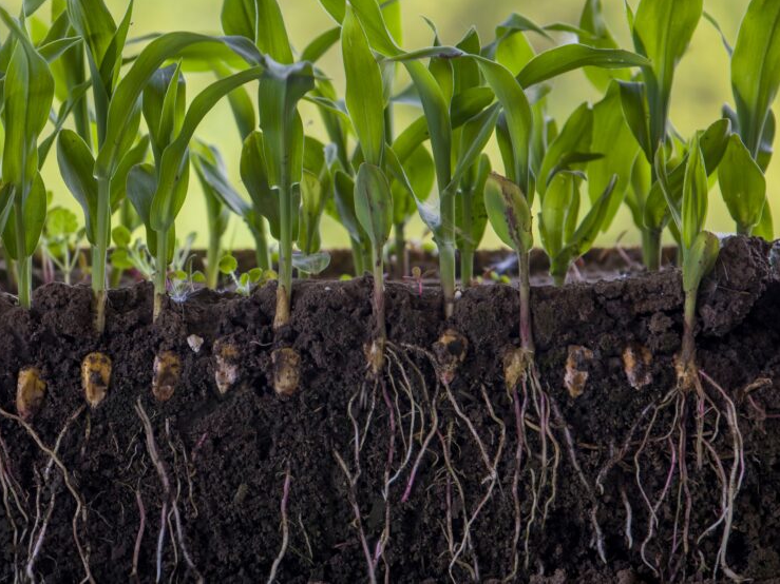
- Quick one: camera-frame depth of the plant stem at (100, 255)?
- The depth is 33.7 cm.
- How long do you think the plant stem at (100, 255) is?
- close to 3.8 cm
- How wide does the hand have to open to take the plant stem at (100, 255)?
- Somewhere near 0.3 cm.
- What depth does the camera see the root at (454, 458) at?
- It's 33.0 cm away.
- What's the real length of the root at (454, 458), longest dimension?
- Maybe 5.6 cm.
